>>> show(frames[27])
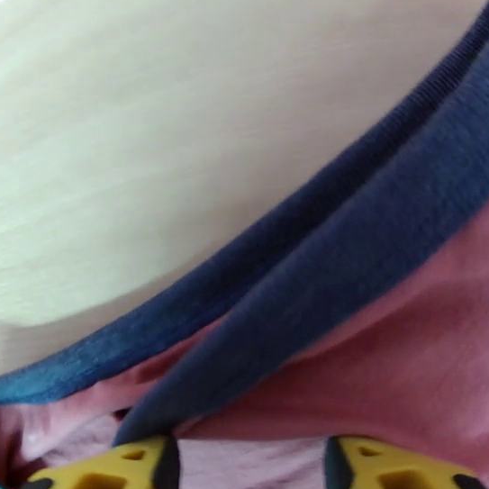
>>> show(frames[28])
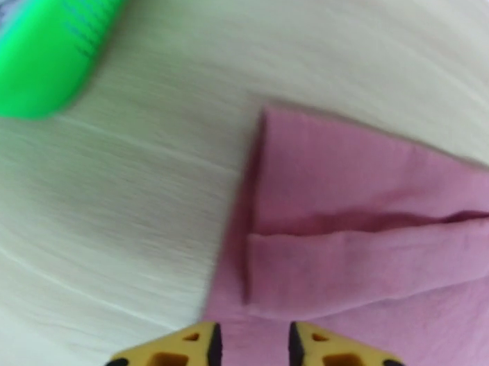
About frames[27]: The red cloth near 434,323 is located 5.5 centimetres from the end effector's fingertips.
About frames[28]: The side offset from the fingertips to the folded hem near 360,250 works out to 5.8 centimetres right.
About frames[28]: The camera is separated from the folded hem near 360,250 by 15.5 centimetres.
